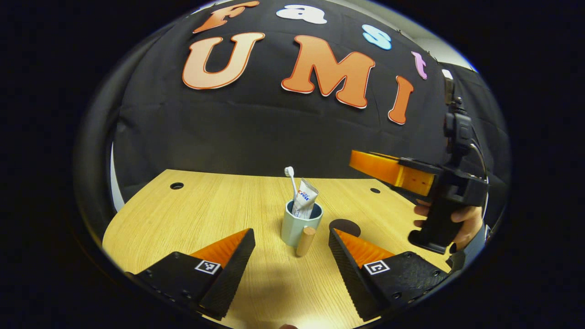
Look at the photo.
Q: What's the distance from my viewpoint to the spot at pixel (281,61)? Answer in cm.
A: 39.6 centimetres
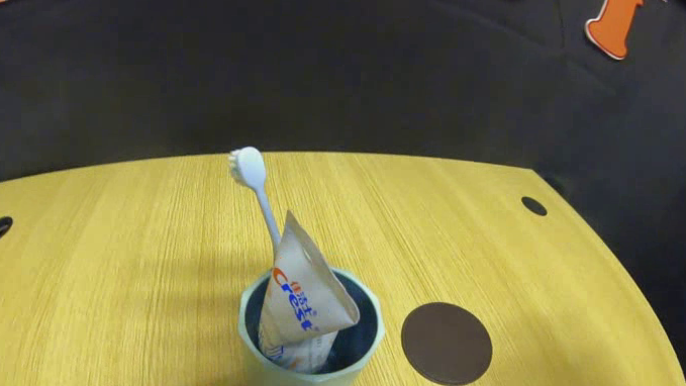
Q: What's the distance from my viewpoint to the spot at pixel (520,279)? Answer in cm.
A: 36.9 centimetres
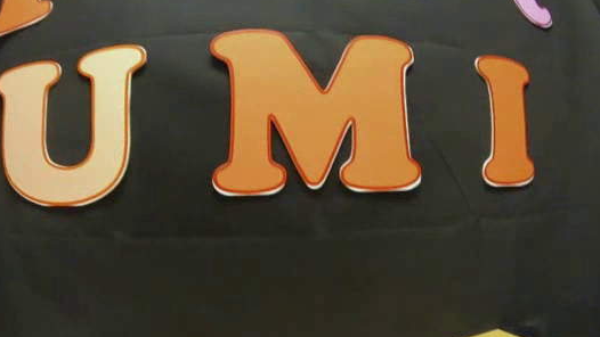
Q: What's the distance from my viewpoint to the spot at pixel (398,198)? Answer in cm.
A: 69.5 centimetres
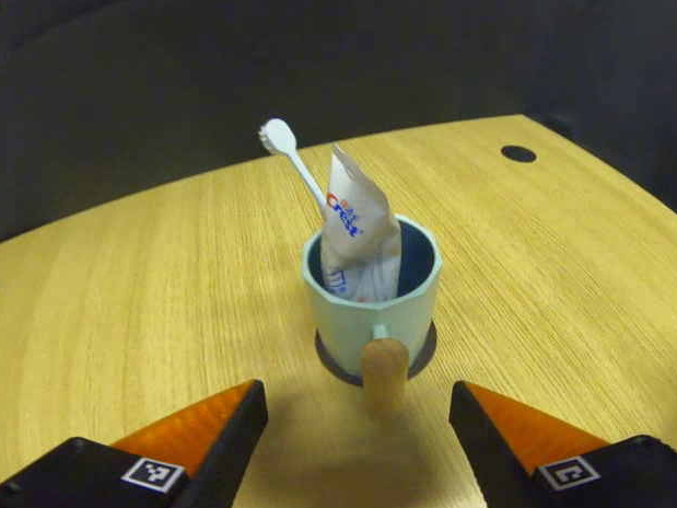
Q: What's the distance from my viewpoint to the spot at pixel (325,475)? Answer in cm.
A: 18.2 centimetres
